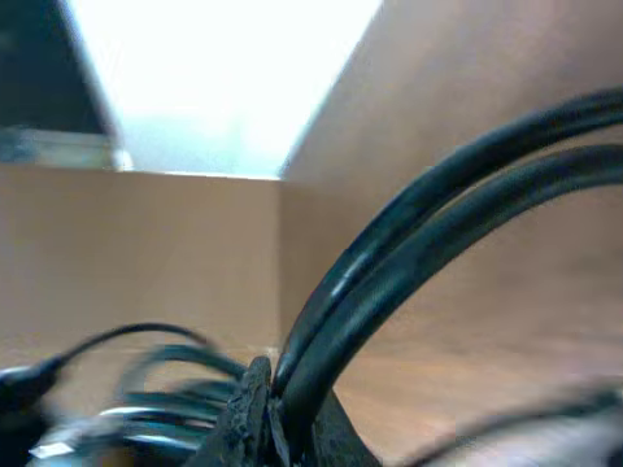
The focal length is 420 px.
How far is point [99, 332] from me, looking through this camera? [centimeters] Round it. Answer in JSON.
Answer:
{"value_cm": 83}
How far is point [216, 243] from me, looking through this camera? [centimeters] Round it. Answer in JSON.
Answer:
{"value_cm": 97}
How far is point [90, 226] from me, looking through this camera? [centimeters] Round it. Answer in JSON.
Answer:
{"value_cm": 88}
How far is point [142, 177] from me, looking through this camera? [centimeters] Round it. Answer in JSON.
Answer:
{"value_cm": 96}
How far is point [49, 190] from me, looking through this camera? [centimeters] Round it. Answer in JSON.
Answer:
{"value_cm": 88}
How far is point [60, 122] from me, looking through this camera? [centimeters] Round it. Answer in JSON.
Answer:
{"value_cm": 92}
